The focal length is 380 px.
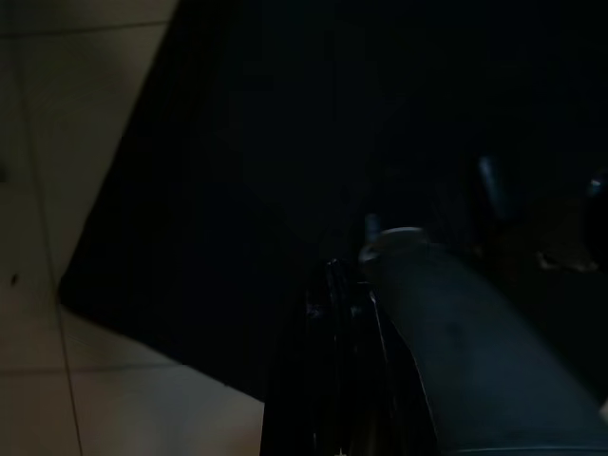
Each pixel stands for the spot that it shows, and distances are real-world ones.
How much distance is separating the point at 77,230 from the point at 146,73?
0.226 metres

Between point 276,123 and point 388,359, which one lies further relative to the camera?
point 276,123

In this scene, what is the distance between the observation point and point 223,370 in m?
0.526

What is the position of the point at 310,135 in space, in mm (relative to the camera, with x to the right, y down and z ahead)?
(7, -114, 465)

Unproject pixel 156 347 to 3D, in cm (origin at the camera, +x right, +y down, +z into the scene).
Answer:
(-20.6, 16.5, 52.7)

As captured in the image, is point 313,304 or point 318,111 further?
point 318,111

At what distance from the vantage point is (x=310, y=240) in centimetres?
47.5

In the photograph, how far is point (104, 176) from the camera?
489mm

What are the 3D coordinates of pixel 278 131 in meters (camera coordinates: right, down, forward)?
(-0.031, -0.119, 0.465)

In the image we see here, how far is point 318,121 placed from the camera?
463 millimetres

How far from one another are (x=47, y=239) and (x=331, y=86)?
428 millimetres

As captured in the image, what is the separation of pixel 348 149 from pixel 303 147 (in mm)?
55

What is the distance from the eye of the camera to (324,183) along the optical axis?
1.539 feet

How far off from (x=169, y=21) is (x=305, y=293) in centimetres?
48.1

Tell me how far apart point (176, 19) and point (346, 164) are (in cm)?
27.0

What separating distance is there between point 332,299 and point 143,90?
47.2 cm

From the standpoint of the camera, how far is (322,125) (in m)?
0.464

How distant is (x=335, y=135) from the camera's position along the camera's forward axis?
465mm

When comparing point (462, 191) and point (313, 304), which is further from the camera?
point (462, 191)

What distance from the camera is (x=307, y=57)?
455 millimetres

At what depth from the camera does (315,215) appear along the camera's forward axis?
472mm
